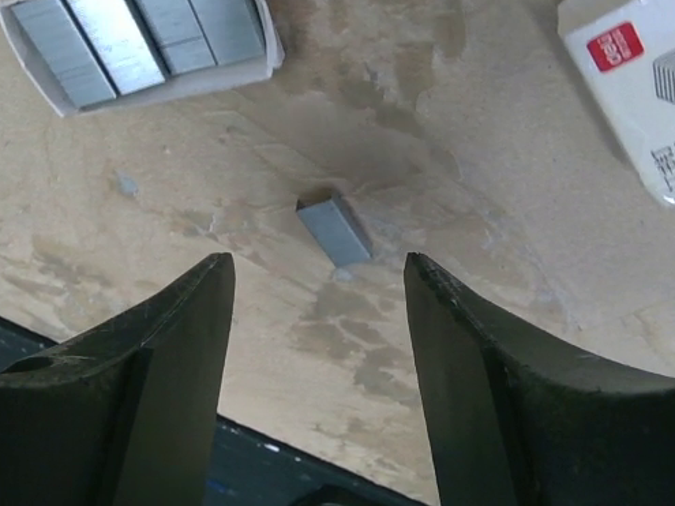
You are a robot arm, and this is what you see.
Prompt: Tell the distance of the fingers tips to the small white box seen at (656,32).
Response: 0.095 meters

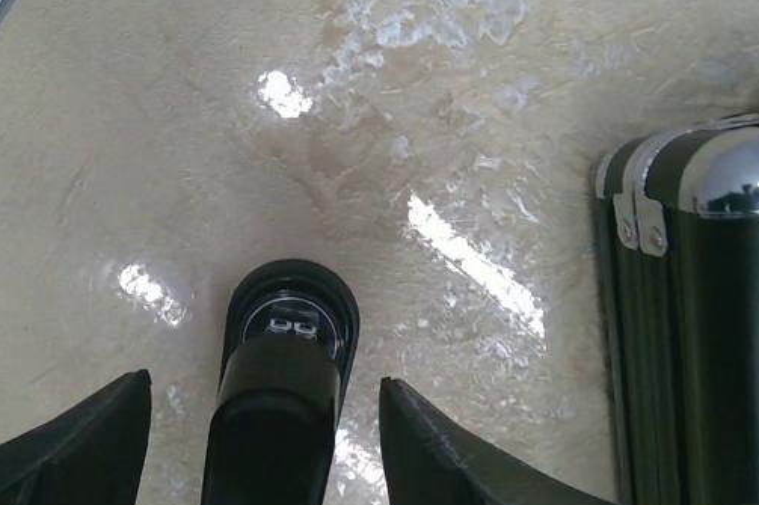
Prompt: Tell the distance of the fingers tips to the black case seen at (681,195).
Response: 0.105 meters

